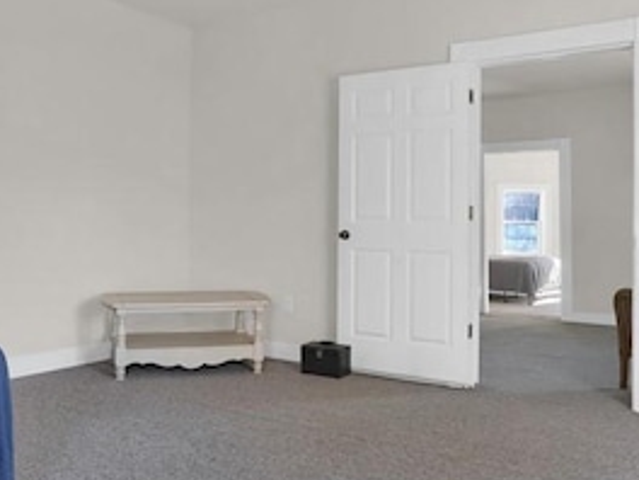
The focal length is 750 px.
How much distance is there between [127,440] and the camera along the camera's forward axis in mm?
3322

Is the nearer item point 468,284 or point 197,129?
point 468,284

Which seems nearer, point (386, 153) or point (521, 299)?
point (386, 153)

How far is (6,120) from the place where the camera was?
15.0ft

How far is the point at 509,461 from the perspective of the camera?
3.18 m

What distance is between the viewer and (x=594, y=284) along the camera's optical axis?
27.5 feet

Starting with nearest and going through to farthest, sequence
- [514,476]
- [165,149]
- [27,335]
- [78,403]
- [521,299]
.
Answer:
1. [514,476]
2. [78,403]
3. [27,335]
4. [165,149]
5. [521,299]

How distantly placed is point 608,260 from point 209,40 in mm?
4980

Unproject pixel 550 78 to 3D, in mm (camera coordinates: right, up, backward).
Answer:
(2354, 1657, -8023)

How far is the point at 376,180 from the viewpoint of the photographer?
195 inches

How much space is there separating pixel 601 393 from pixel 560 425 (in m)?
0.89

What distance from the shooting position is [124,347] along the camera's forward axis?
4.70 meters

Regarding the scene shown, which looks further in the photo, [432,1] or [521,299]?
[521,299]

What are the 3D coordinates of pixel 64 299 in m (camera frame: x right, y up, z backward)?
(-1.75, -0.41, -4.94)

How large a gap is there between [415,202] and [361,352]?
3.47 feet

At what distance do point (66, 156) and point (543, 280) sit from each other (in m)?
7.45

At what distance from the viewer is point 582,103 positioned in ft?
28.1

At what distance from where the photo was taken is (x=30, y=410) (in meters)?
3.77

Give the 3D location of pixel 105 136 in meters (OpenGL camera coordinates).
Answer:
(-1.55, 0.74, -5.26)

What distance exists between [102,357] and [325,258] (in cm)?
175

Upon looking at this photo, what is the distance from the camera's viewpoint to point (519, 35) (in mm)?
4542

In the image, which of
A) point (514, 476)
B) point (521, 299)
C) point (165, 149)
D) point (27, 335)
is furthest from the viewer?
point (521, 299)

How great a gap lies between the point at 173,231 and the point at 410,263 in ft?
6.58
